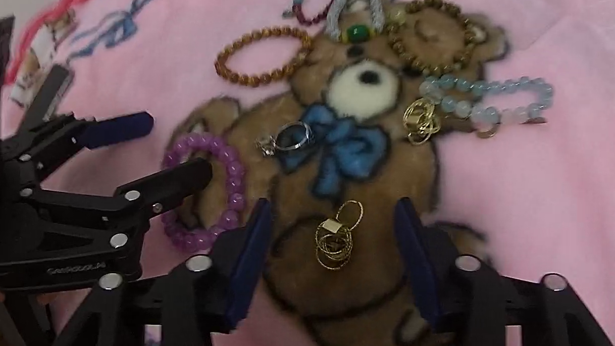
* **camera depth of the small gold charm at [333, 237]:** 13 cm
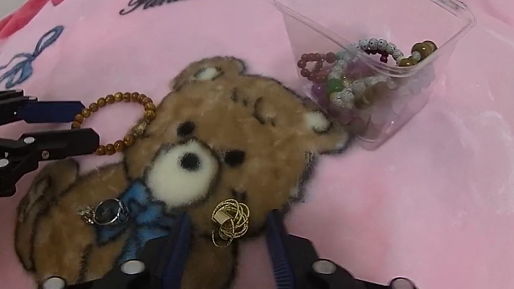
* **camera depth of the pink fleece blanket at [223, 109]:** 17 cm
